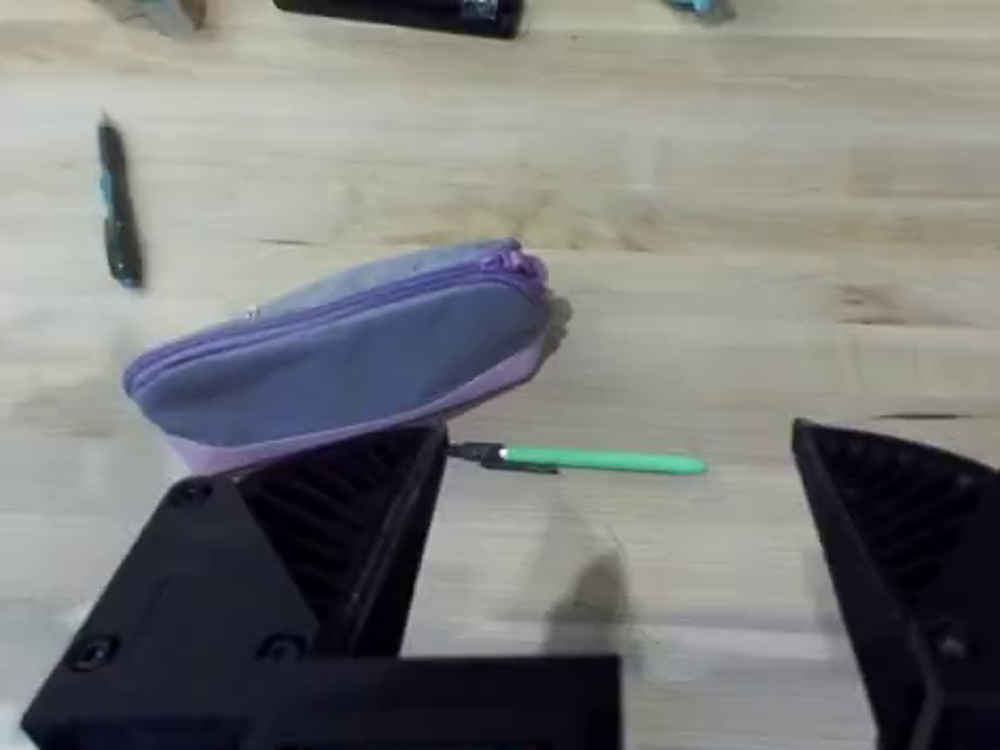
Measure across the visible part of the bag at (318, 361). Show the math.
Real size ~ 21.2 cm
Opposite edges: (137, 404), (547, 307)
Size in the image = sqrt((547 - 137)**2 + (404 - 307)**2) = 421 px
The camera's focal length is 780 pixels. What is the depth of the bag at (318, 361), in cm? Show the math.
Depth = focal length * real size / size in the image = 780 * 21.2 / 421 = 39.3 cm
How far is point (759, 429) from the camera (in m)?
0.45
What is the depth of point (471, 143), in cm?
52.9
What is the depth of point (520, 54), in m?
0.56
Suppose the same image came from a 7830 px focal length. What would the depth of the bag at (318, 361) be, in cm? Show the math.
Depth = focal length * real size / size in the image = 7830 * 21.2 / 421 = 394.3 cm
